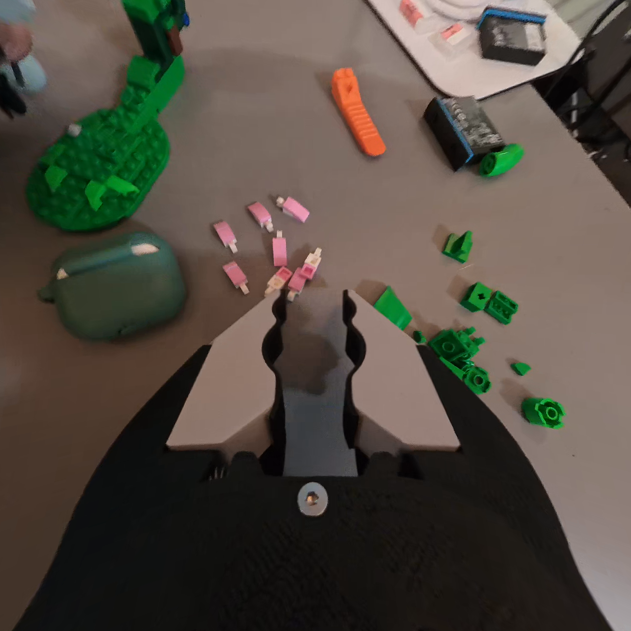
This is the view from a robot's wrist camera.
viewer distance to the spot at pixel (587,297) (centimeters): 18.2
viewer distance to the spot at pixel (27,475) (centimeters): 12.6
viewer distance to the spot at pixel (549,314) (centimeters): 17.7
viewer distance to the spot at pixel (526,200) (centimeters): 19.9
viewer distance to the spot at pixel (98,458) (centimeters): 13.1
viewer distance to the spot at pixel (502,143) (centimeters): 19.6
